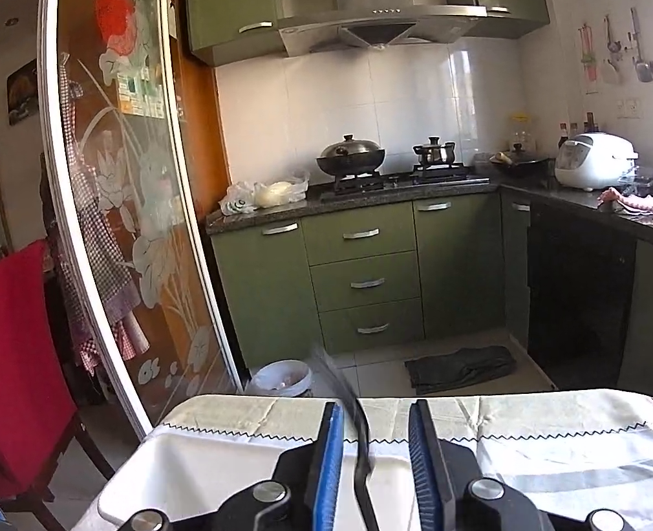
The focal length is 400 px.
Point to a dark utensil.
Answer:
(362, 480)

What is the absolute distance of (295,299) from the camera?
1763 millimetres

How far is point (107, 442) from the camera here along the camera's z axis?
157.7 cm

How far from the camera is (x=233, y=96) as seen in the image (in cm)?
203.9

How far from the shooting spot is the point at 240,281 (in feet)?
5.698

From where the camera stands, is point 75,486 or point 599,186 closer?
point 599,186

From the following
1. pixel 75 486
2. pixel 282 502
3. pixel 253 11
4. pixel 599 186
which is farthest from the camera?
pixel 253 11

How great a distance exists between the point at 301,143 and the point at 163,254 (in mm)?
1101

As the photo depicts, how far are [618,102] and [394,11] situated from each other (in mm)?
1048

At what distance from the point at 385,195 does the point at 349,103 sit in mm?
729

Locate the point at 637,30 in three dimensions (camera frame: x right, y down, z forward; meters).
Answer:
(1.182, -1.025, 1.024)

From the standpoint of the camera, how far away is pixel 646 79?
106.9cm

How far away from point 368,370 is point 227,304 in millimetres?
721

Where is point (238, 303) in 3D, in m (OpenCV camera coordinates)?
(-0.397, 0.162, 1.771)

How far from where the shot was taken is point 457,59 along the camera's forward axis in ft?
6.453

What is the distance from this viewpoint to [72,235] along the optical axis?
759 millimetres

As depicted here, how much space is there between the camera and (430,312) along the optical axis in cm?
178.0

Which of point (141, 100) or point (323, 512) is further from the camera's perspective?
point (141, 100)
